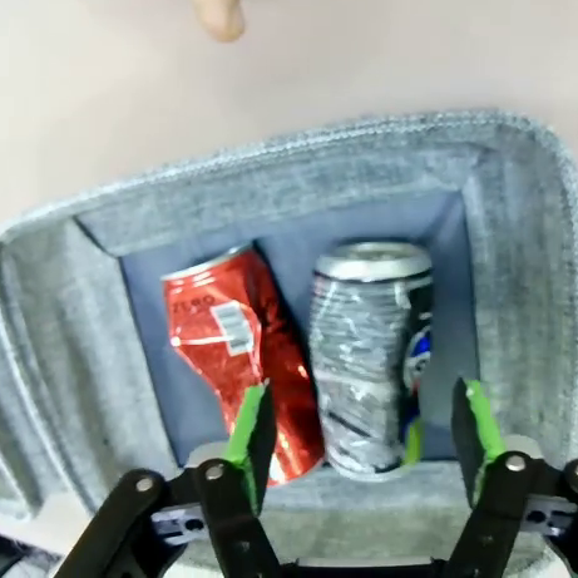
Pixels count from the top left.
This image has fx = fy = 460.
The width across the dark can near column 366, row 339 works out to 0.05m.
Between the dark can near column 366, row 339 and the red can near column 231, row 347, the one that lies farther from the camera is the red can.
